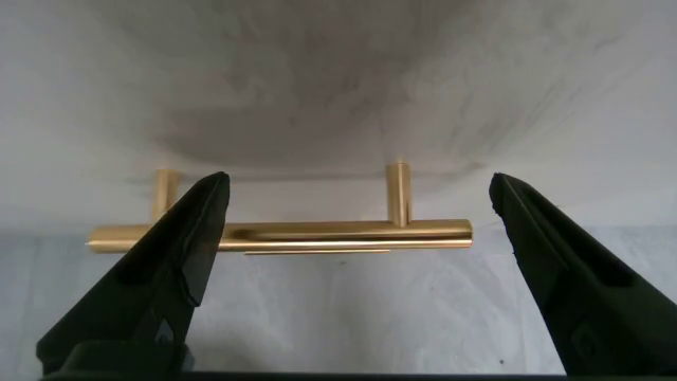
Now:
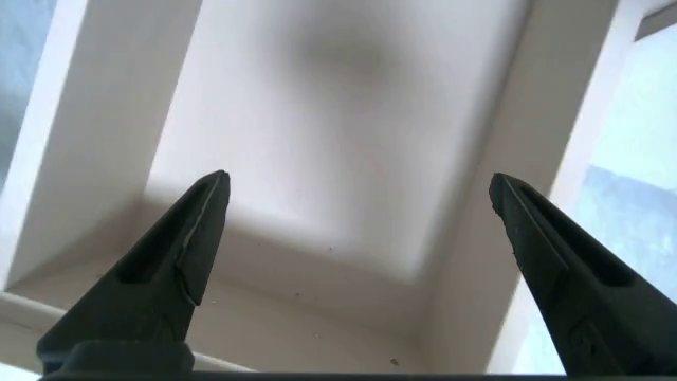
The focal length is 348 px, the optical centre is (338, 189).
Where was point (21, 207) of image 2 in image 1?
out of view
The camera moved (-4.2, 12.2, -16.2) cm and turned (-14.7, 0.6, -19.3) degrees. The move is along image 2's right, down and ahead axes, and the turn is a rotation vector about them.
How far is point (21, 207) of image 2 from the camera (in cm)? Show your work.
In image 1: out of view, so can't triangulate
Depth by eye ≈ 22.0 cm
